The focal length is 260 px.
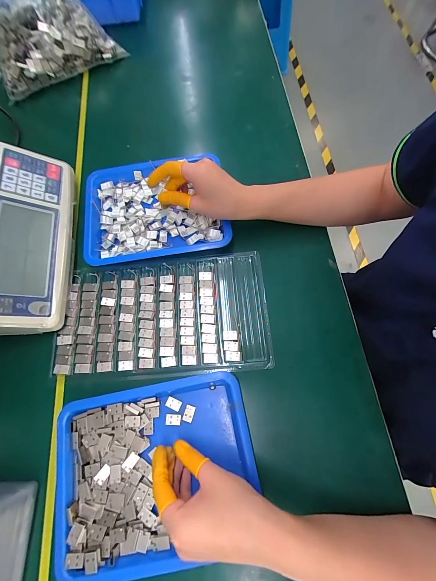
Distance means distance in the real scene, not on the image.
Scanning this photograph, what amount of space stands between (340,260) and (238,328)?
99.9cm

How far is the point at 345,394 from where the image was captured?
0.334 m

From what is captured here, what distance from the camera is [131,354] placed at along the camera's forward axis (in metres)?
0.342

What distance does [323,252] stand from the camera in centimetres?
38.1

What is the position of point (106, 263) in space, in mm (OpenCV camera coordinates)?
(-160, -39, 371)

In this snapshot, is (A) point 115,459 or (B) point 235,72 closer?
(A) point 115,459

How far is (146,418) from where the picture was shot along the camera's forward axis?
31.0cm

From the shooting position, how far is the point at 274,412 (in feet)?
1.153

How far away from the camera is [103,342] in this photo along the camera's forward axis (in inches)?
13.70

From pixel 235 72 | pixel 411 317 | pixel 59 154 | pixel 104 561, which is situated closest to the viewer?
pixel 411 317

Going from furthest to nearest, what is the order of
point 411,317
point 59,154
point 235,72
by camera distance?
point 59,154
point 235,72
point 411,317

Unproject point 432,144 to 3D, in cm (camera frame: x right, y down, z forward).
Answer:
(20.8, -14.1, 25.1)

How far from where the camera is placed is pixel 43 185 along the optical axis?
15.34 inches

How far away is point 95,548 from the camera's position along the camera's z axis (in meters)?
0.264

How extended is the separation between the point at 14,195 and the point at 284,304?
0.412 metres

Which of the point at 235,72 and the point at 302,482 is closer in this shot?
the point at 302,482

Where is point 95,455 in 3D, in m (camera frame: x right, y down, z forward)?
(-0.142, 0.190, 0.300)

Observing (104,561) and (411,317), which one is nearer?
(411,317)

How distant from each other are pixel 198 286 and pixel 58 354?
206 millimetres

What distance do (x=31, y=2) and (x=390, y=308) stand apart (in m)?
0.771

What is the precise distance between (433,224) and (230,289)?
0.745 ft

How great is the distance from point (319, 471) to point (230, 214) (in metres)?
0.336

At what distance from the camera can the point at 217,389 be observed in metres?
0.324
